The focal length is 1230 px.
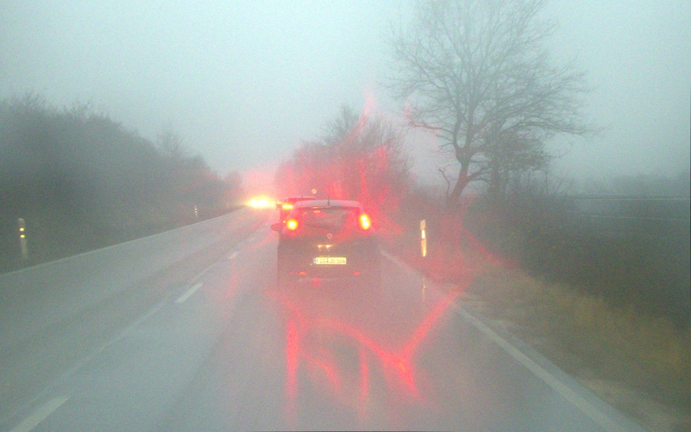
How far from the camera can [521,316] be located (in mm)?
15128

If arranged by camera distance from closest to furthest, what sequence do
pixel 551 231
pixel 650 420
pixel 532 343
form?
pixel 650 420 → pixel 532 343 → pixel 551 231

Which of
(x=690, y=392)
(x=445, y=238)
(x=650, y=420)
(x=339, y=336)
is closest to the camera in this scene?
(x=650, y=420)

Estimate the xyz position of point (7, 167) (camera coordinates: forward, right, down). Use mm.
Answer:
(40045, -10904, -1435)

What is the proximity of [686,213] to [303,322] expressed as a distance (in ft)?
26.7

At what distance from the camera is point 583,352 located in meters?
12.2

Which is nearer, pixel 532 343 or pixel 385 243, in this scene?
pixel 532 343

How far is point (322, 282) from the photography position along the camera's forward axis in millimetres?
18658

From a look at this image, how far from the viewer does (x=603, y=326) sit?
13807 mm

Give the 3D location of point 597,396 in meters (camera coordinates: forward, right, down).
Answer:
(9.71, 2.00, 1.45)

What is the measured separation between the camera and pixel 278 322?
61.0 feet

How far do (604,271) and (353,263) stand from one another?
8.86m

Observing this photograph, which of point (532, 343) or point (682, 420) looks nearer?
point (682, 420)

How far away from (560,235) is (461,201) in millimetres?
4025

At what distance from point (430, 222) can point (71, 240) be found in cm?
842

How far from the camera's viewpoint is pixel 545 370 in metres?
10.9

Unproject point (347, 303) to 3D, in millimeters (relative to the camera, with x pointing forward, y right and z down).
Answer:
(18632, 57, 1380)

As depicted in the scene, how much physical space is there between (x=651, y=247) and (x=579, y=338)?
32.7 feet

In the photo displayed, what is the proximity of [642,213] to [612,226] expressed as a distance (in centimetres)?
404

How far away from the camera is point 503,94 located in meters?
51.1

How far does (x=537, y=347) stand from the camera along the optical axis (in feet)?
39.9

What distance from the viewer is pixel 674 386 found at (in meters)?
9.77

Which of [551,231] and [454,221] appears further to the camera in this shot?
[551,231]
